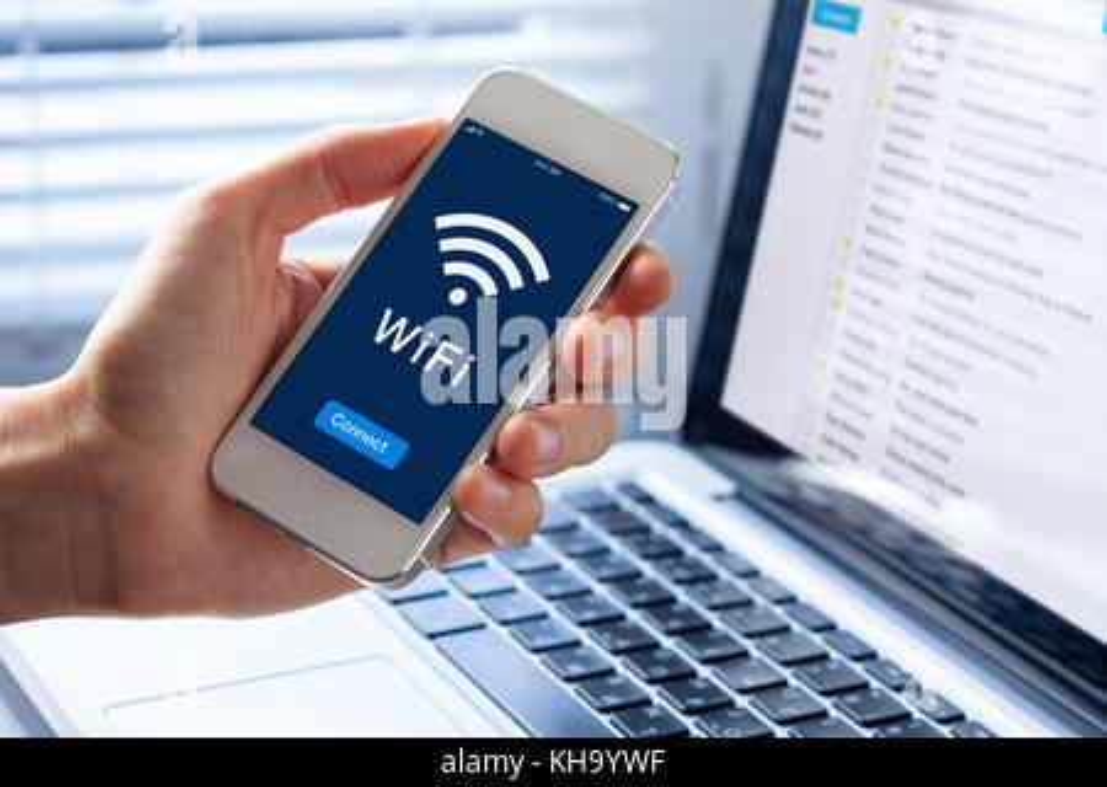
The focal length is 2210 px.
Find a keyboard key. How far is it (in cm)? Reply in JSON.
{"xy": [520, 684], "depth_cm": 58.6}
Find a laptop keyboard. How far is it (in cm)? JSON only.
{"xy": [658, 635], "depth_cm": 61.3}
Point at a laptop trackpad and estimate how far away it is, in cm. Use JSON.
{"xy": [293, 707], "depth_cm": 57.4}
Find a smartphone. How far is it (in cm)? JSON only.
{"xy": [444, 323], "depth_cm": 58.1}
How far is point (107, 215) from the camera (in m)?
0.730
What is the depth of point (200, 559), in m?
0.585
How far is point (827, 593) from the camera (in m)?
0.651
